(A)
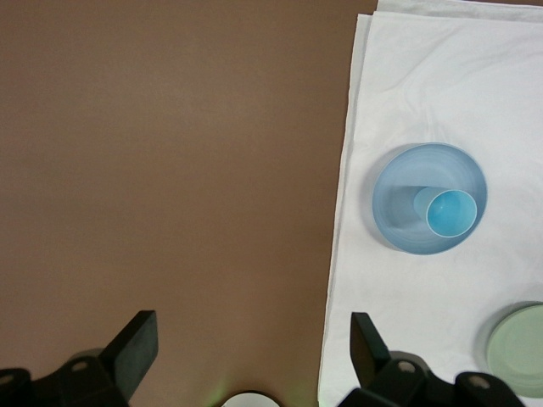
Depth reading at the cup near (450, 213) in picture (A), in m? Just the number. 0.555
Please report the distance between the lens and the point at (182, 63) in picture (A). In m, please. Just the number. 0.566
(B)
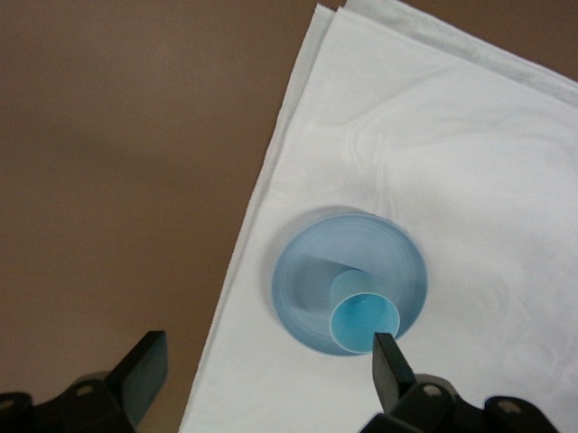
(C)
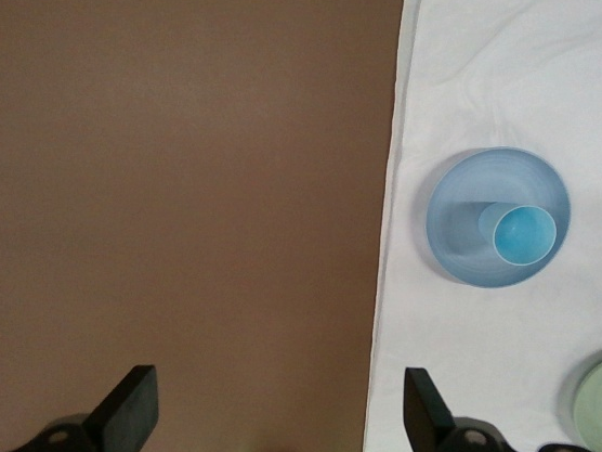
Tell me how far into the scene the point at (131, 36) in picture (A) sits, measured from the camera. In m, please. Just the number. 0.560
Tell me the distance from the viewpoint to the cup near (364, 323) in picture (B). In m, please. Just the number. 0.435
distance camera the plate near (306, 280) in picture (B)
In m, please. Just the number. 0.460
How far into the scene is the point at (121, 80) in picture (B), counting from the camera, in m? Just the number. 0.405
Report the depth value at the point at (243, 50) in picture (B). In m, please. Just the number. 0.396
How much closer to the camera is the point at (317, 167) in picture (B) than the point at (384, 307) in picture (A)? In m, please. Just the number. 0.213
